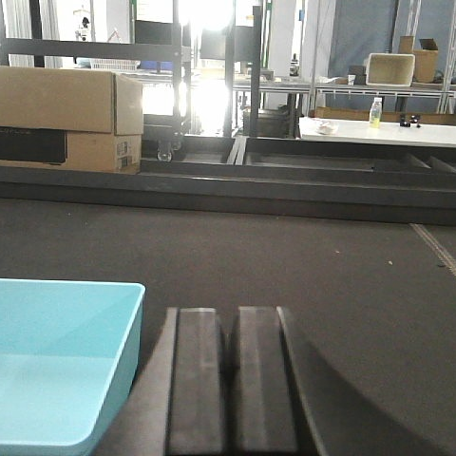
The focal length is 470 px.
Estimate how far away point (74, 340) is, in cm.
55.6
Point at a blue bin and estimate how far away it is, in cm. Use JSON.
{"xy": [29, 361], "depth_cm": 55.3}
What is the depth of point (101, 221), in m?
0.966
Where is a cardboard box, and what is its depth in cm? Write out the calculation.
Location: (31, 118)
Edge pixels: (28, 167), (33, 69)
Size in the image = √((33 - 28)² + (167 - 69)²) = 98 px
True size ≈ 21.4 cm
Depth = focal length · true size / size in the image = 470 · 21.4 / 98 = 102.6 cm
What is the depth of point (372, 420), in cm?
7.4
